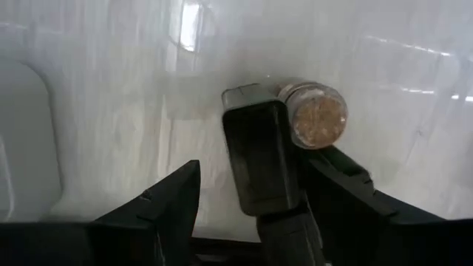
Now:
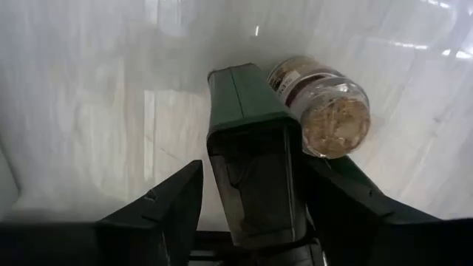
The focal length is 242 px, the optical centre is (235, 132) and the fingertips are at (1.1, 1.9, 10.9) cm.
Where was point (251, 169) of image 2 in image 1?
[254, 141]
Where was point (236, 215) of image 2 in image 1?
[243, 181]
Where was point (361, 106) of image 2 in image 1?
[337, 103]
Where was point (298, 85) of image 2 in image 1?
[290, 93]
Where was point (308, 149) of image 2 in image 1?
[300, 140]
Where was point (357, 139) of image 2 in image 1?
[337, 129]
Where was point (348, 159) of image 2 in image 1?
[336, 150]
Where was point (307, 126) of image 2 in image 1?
[297, 121]
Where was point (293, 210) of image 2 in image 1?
[287, 180]
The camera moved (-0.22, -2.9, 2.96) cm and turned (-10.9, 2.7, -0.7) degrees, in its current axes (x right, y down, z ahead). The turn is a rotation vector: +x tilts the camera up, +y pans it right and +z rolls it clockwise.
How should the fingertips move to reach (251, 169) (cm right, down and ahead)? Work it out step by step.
In image 1: (254, 141)
Lens distortion: small
With the camera's turn undone = (254, 141) rotated by (10.9, -2.7, 0.7) degrees = (243, 95)
Disparity in y = 95 − 169 = -74 px
Pixels from centre = 95 − 132 = -37 px
Depth = (focal length × move down − pixels from centre × move ahead) / disparity = (242 × (-2.9) − (-37) × 2.96) / (-74) = (-701.8 − (-109.52)) / (-74) = -592.28 / (-74) = 8.0 cm
Right of the camera = (x − centre x) × depth / focal length = (251 − 235) × 8.0 / 242 = 0.5 cm
Down from the camera = (y − centre y) × depth / focal length = (169 − 132) × 8.0 / 242 = 1.2 cm
From the fingertips = (right, down, depth) − fingertips = (0.5, 1.2, 8.0) − (1.1, 1.9, 10.9) = (-0.6, -0.7, -2.9) cm
Between the fingers? maybe
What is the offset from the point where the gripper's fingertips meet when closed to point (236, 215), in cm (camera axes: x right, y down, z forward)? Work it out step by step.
In image 1: (243, 181)
Lens distortion: small
With the camera's turn undone = (243, 181) rotated by (10.9, -2.7, 0.7) degrees = (231, 134)
Disparity in y = 134 − 215 = -81 px
Pixels from centre = 134 − 132 = 2 px
Depth = (focal length × move down − pixels from centre × move ahead) / disparity = (242 × (-2.9) − 2 × 2.96) / (-81) = (-701.8 − 5.92) / (-81) = -707.72 / (-81) = 8.7 cm
Right of the camera = (x − centre x) × depth / focal length = (236 − 235) × 8.7 / 242 = 0.0 cm
Down from the camera = (y − centre y) × depth / focal length = (215 − 132) × 8.7 / 242 = 3.0 cm
From the fingertips = (right, down, depth) − fingertips = (0.0, 3.0, 8.7) − (1.1, 1.9, 10.9) = (-1.1, 1.1, -2.2) cm
Between the fingers? yes
